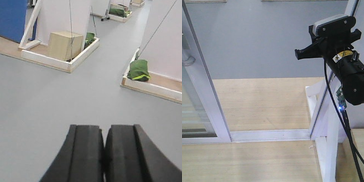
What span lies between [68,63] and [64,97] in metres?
0.554

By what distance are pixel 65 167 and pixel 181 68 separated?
306.0 centimetres

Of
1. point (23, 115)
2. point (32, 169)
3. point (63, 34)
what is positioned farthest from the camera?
point (63, 34)

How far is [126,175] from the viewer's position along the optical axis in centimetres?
8.8

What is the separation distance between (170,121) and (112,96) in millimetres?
538

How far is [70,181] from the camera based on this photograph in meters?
0.083

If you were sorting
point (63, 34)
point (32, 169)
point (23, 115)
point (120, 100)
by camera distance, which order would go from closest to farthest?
point (32, 169) → point (23, 115) → point (120, 100) → point (63, 34)

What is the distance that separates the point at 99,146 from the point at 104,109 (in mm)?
2108

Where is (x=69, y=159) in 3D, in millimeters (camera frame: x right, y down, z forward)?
(-7, 23, 94)

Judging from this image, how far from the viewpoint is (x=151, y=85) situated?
2600 millimetres

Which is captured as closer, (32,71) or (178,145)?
(178,145)

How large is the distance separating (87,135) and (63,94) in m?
2.197

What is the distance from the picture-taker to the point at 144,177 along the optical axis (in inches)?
3.44

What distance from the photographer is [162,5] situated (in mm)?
2773

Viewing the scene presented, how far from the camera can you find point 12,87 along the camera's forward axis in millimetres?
2257

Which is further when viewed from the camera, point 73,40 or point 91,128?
point 73,40

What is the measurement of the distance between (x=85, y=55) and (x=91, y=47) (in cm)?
26.4

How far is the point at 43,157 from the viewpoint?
158.9 centimetres

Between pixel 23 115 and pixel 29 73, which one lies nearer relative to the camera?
pixel 23 115

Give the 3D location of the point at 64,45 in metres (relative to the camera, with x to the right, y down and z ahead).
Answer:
(-0.262, -0.444, 2.687)

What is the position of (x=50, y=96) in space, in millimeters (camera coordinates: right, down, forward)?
(-323, 44, 2225)

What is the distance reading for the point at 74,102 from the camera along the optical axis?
7.256 ft

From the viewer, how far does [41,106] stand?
205.9 cm
